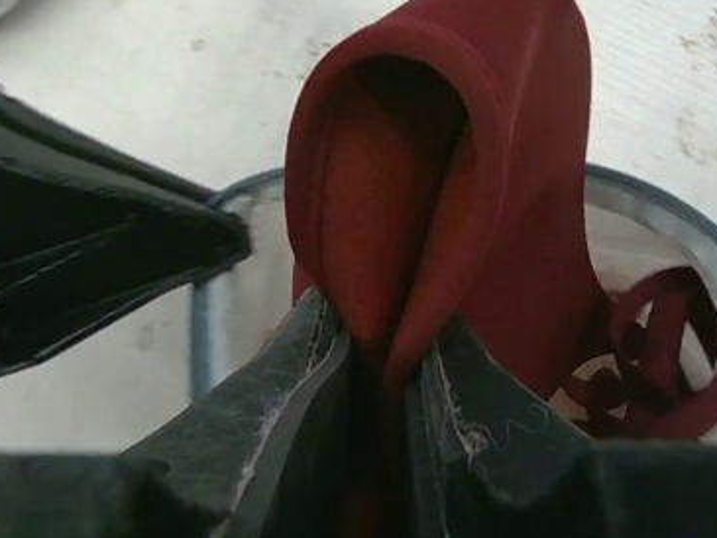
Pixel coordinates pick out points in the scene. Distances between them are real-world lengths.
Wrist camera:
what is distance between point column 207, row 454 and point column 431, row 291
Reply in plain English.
Around 4 cm, point to point.
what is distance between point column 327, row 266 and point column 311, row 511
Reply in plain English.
Around 3 cm, point to point.
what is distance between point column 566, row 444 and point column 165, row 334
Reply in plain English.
Around 33 cm, point to point.
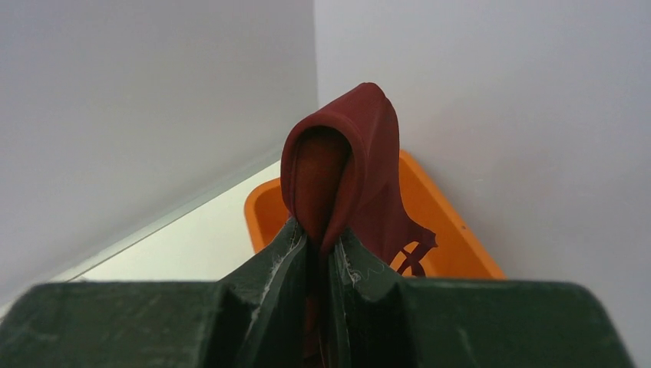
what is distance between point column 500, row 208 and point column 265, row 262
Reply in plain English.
Around 44 cm, point to point.
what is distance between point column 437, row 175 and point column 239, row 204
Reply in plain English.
Around 36 cm, point to point.
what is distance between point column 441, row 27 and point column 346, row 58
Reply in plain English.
Around 21 cm, point to point.
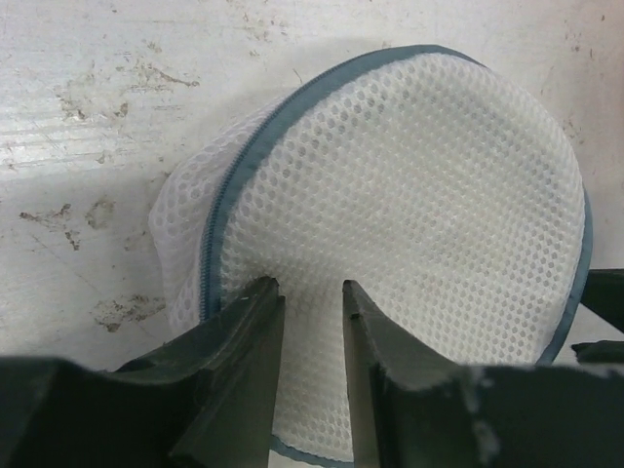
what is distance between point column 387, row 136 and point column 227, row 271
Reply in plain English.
Around 7 cm, point to point.
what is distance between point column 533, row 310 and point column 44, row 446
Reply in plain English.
Around 19 cm, point to point.
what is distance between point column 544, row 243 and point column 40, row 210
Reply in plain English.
Around 18 cm, point to point.
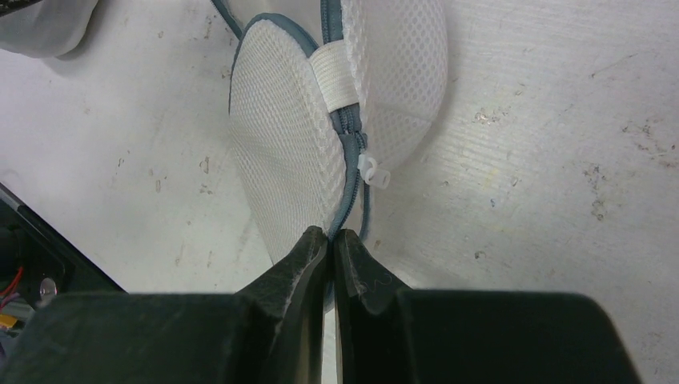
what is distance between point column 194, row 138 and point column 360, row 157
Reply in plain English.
Around 21 cm, point to point.
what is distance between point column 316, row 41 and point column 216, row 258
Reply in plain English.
Around 20 cm, point to point.
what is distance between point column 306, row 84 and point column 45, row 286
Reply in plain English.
Around 41 cm, point to point.
